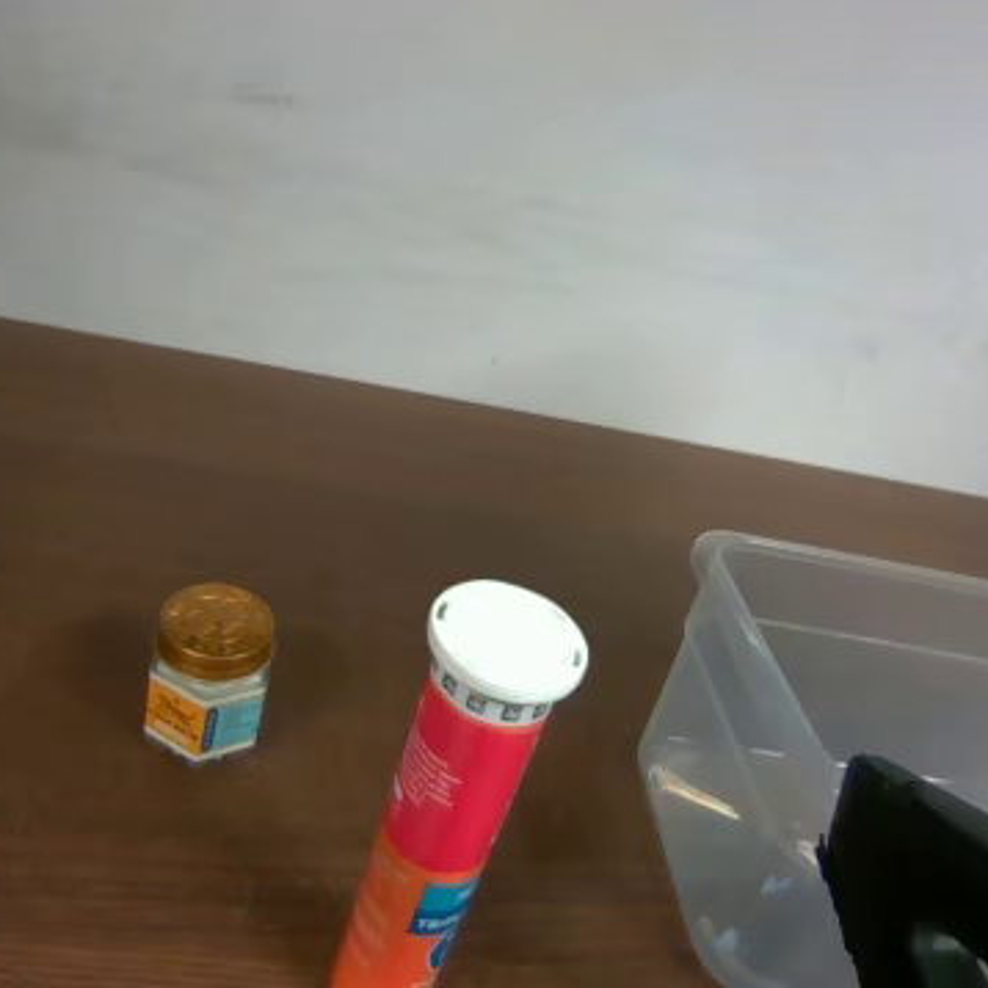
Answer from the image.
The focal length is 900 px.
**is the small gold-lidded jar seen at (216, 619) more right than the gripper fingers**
No

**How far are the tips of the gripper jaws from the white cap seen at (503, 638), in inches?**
It measures 3.5 inches.

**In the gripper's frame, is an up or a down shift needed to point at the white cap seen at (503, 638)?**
To aim directly at the white cap seen at (503, 638), the end effector must shift, in its own frame, down.

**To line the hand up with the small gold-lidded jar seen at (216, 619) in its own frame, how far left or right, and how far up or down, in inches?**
It's 2.5 inches to the left and 3.8 inches down in the gripper's frame.

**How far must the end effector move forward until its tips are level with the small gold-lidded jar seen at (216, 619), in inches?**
7.1 inches more.

